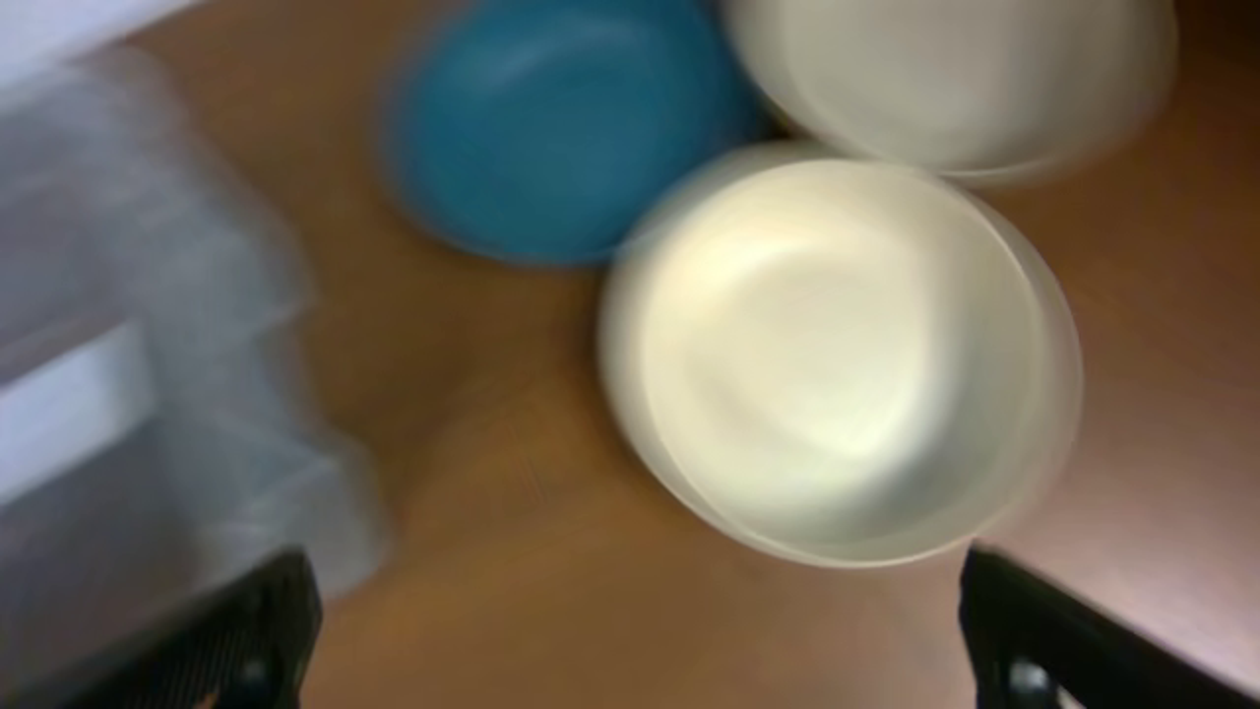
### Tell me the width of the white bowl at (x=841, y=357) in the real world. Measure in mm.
~256 mm

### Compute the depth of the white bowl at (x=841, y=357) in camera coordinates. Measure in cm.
~35 cm

